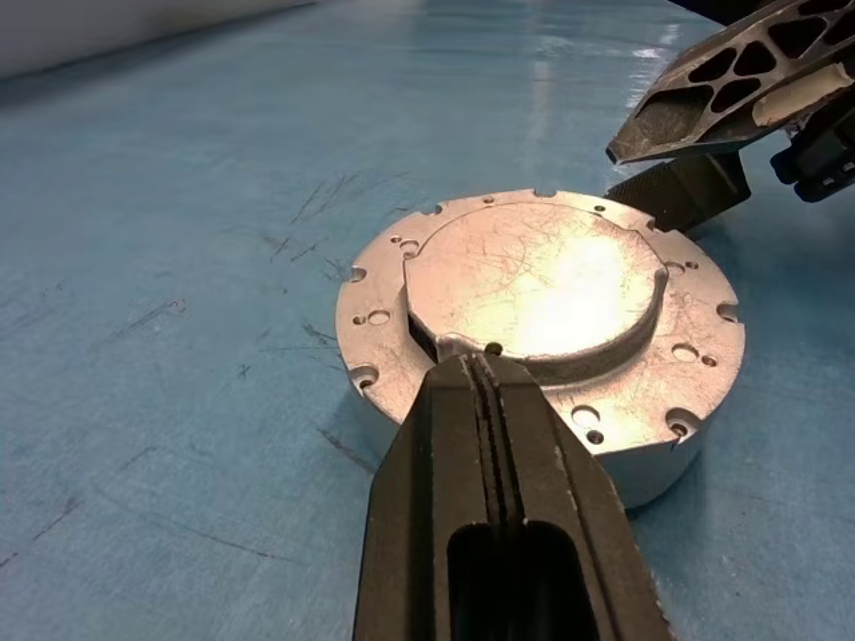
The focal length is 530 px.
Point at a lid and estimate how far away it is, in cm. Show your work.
Position in the image: (535, 278)
Edge pixels: (357, 258), (728, 393)
Span in the image = √((728 - 357)² + (393 - 258)²) = 395 px
Actual span ≈ 9.2 cm
Depth = focal length × actual span / span in the image = 530 × 9.2 / 395 = 12.3 cm
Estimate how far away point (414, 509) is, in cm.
6.3
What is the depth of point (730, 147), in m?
0.154
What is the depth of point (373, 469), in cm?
13.0
